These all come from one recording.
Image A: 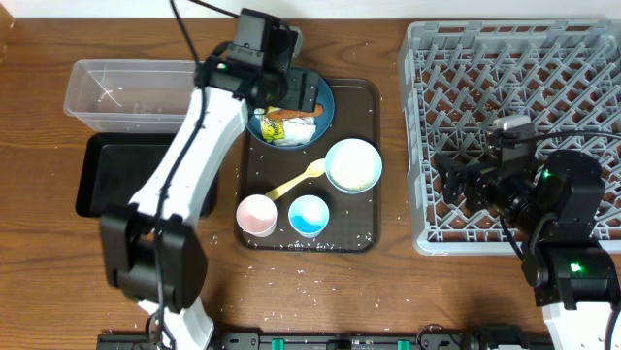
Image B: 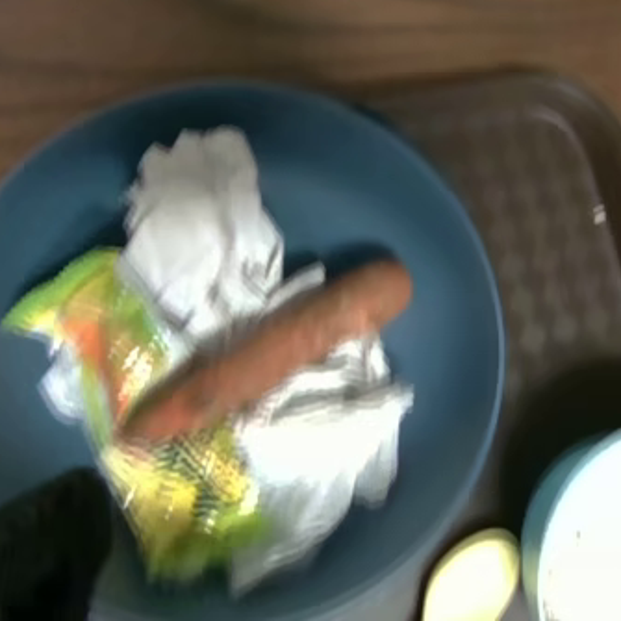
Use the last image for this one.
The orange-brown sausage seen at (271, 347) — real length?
Probably 12.5 cm.
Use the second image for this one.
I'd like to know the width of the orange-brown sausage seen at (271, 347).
Somewhere near 2.1 cm.
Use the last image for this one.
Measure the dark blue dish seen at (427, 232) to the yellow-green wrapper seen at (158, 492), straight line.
About 14.4 cm apart.
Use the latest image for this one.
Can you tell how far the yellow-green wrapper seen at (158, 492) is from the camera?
Looks like 22.5 cm.
